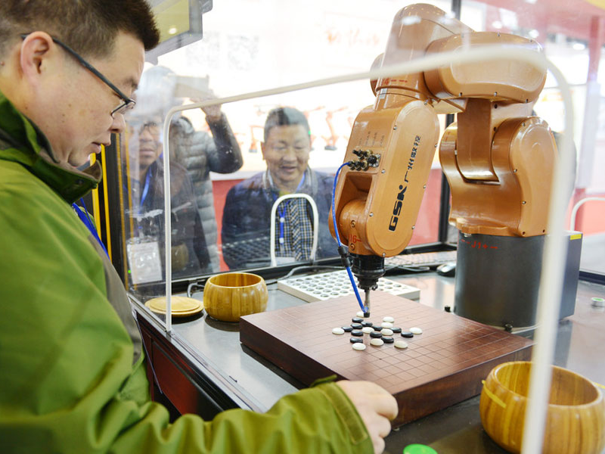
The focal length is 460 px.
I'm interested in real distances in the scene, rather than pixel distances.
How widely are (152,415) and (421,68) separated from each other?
1.81ft

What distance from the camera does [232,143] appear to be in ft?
10.1

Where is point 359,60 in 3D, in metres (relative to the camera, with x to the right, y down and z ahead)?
(0.44, -1.28, 3.53)

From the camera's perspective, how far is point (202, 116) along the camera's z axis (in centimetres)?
285

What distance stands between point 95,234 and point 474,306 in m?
1.06

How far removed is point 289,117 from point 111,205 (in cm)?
174

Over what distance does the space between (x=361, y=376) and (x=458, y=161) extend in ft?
2.46

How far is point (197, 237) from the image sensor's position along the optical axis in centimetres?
242

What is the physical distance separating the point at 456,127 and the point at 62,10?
3.47ft

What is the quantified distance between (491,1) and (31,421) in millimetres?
3087

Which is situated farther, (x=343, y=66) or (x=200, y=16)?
(x=343, y=66)

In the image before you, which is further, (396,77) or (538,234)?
(538,234)

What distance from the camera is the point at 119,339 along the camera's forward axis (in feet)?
2.06

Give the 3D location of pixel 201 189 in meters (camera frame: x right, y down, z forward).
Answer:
(-0.62, -0.23, 2.81)

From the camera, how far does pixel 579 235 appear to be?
4.84 ft

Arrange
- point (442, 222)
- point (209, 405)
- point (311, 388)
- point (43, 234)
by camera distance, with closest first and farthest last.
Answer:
point (43, 234) → point (311, 388) → point (209, 405) → point (442, 222)

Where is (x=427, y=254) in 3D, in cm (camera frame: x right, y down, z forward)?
(62, 14, 227)

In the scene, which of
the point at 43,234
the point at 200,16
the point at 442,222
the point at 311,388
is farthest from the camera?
the point at 442,222

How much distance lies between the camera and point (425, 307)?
1316mm

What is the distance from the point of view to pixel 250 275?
1461mm

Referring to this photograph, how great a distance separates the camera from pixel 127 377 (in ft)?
2.08

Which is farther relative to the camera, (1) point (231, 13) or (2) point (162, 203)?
(1) point (231, 13)

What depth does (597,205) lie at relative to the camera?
111 inches
